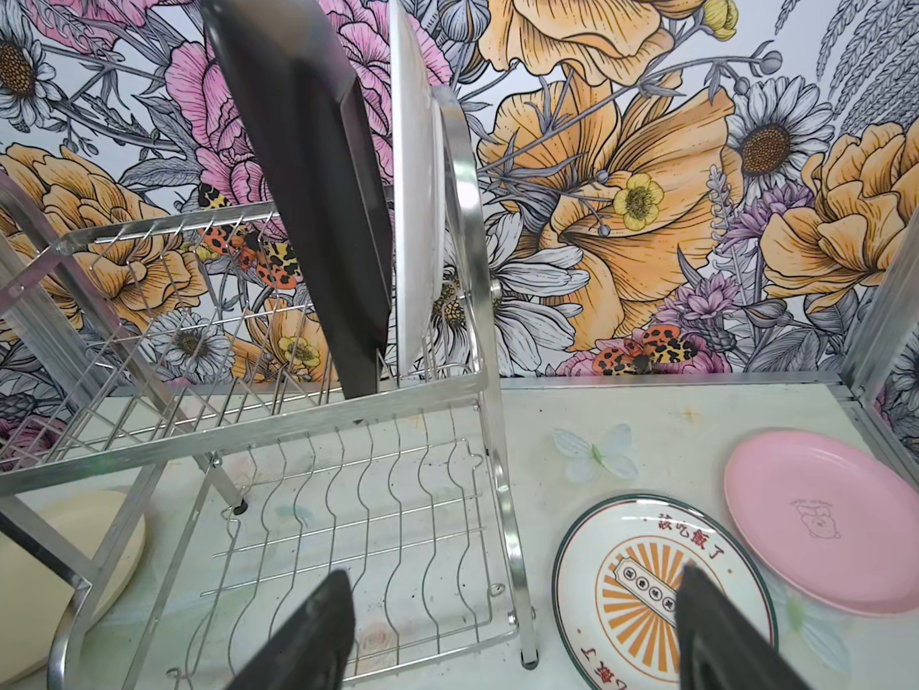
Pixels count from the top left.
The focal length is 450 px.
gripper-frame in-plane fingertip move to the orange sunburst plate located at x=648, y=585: 13.7 centimetres right, then 31.9 centimetres down
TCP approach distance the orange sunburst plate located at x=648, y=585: 23.1 centimetres
